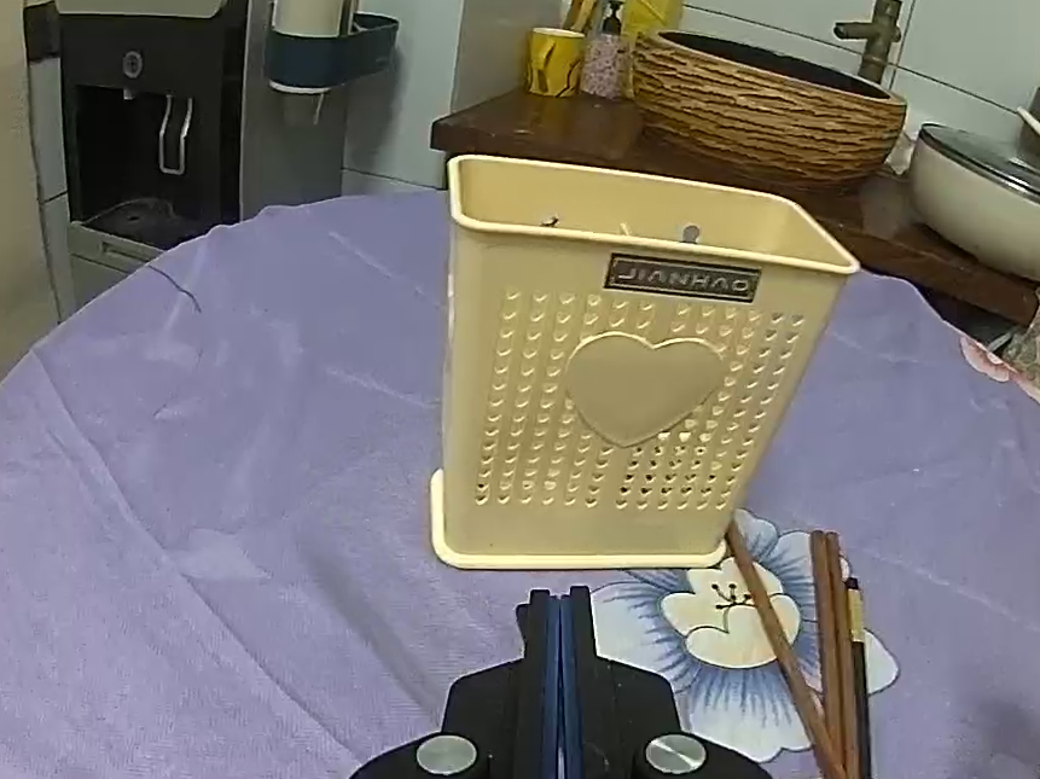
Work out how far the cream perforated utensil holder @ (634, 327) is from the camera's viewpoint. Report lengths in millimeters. 246 millimeters.
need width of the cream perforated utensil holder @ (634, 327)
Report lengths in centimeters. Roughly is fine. 13 centimeters.
